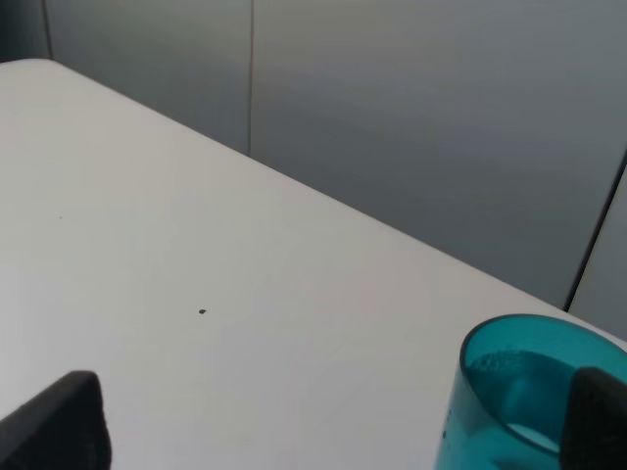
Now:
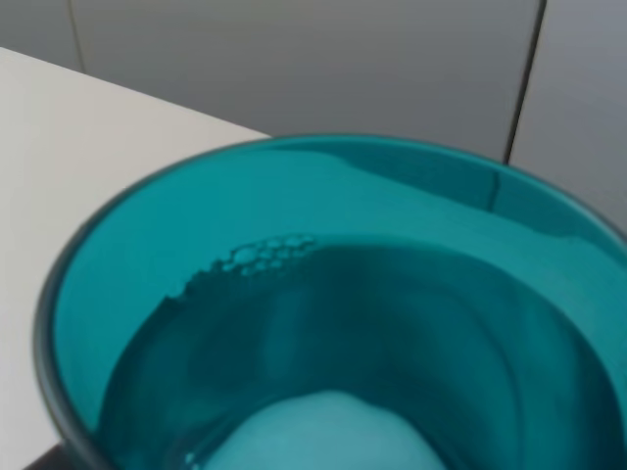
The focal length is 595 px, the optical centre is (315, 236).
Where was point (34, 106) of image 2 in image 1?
[257, 196]
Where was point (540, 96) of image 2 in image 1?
[613, 225]
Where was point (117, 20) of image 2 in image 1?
[287, 120]
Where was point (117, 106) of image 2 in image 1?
[311, 202]
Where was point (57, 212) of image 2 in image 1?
[288, 277]
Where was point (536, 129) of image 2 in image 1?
[607, 248]
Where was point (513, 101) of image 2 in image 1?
[592, 225]
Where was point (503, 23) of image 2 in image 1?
[590, 170]
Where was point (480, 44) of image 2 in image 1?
[571, 182]
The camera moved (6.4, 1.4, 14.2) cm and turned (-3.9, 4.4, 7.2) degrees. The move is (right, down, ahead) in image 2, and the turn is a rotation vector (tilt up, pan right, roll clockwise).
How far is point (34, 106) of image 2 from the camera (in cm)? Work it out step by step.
In image 1: (257, 196)
Lens distortion: small
Corrected for the turn = (257, 196) rotated by (3.9, -4.4, -7.2) degrees = (203, 165)
Parallax in x = 203 - 34 = 169 px
Pixels from centre = 203 - 315 = -112 px
Depth = (focal length * move right - pixels from centre * move ahead) / parallax = (595 * 6.4 - (-112) * 14.2) / 169 = (3808 - (-1590.4)) / 169 = 5398.4 / 169 = 31.9 cm
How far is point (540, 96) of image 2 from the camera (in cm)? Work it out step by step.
In image 1: (613, 225)
Lens distortion: small
Corrected for the turn = (613, 225) rotated by (3.9, -4.4, -7.2) degrees = (553, 152)
Parallax in y = 152 - 96 = 56 px
Pixels from centre = 152 - 236 = -84 px
Depth = (focal length * move down - pixels from centre * move ahead) / parallax = (595 * 1.4 - (-84) * 14.2) / 56 = (833 - (-1192.8)) / 56 = 2025.8 / 56 = 36.2 cm
